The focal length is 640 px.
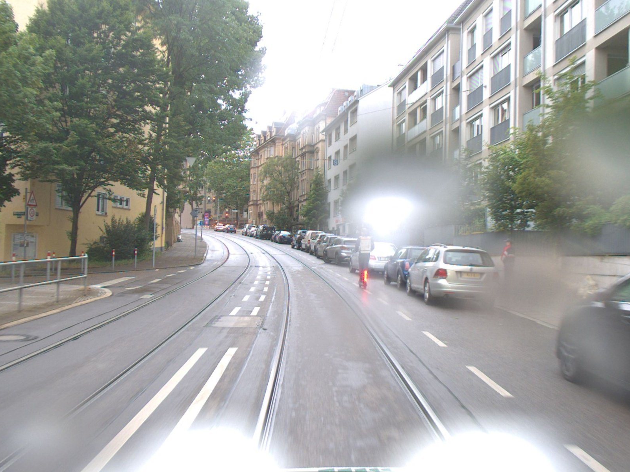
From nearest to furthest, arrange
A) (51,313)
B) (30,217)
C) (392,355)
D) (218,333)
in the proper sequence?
(392,355) → (218,333) → (51,313) → (30,217)

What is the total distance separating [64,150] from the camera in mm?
28877

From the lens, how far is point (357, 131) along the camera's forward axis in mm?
66753

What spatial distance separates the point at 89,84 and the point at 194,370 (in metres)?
25.6

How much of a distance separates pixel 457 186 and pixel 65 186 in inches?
816

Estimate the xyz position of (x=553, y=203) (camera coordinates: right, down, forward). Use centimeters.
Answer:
(748, -96, 1969)

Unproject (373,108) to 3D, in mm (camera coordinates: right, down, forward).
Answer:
(6085, -12773, 66363)

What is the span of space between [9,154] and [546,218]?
23.1m

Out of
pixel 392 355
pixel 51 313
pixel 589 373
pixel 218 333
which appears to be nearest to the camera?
pixel 589 373

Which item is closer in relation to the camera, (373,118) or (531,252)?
(531,252)

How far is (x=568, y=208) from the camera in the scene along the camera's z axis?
19.2 m

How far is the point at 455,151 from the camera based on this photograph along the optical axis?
42956 mm

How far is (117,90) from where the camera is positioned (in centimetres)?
3341

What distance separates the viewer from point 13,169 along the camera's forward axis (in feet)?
107

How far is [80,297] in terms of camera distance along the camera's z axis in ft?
50.8

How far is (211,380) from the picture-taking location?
6774 millimetres

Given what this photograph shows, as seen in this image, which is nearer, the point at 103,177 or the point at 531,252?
the point at 531,252

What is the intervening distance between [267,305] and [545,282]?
12.2 m

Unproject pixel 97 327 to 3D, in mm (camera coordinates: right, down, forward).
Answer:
(-3639, 1455, 10759)

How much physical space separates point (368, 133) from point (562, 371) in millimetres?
59688

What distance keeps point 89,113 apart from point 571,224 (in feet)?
81.5

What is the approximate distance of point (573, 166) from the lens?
1914cm

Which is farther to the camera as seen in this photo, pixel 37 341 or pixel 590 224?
pixel 590 224
